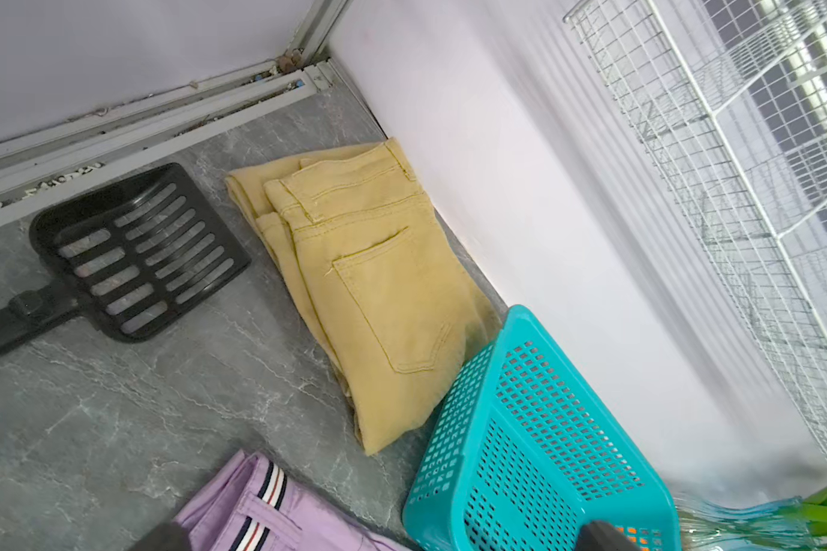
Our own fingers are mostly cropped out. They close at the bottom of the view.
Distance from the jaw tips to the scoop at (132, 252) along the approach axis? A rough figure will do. 23 cm.
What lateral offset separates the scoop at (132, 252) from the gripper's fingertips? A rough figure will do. Left 18 cm.
